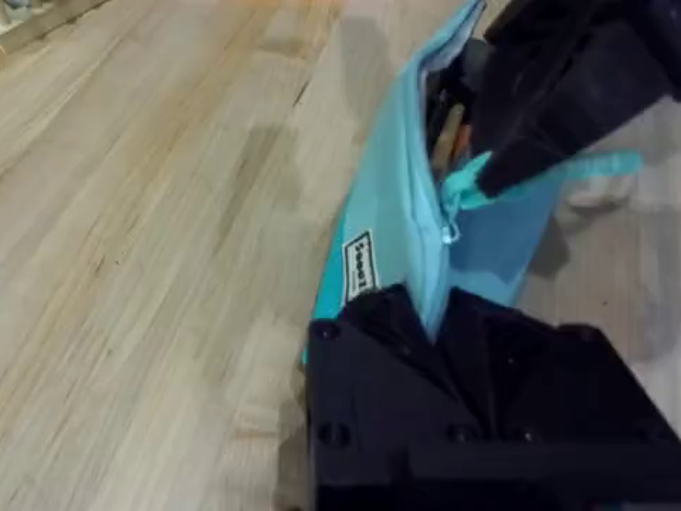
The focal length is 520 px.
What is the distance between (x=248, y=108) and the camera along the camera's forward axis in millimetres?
340

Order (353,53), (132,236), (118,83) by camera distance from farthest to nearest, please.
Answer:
1. (353,53)
2. (118,83)
3. (132,236)

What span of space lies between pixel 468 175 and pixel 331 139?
152 mm

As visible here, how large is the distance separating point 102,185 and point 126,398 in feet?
0.427

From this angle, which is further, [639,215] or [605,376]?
[639,215]

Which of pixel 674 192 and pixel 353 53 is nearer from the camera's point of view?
pixel 674 192

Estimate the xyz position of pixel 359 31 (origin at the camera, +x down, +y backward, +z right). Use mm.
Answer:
(-169, -396, 14)

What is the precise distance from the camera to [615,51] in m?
0.146

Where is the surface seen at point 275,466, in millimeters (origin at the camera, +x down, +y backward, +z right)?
(94, -227, -29)

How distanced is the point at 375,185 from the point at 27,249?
0.628 ft

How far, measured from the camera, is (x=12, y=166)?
292 millimetres

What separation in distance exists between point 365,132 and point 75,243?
0.189m

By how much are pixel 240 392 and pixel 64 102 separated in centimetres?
22.6

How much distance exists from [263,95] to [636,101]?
0.813ft

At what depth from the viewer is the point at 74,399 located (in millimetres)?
230

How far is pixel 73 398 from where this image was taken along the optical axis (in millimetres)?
230

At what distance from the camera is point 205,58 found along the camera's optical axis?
361 millimetres

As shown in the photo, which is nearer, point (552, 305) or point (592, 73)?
point (592, 73)

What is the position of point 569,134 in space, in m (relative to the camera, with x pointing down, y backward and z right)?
(-0.036, -0.158, 0.067)

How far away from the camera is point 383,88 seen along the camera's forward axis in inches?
14.41

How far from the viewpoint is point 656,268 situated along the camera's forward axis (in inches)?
12.28

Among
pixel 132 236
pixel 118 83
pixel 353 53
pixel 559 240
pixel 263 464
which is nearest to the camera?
pixel 263 464

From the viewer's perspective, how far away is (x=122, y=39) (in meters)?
0.361
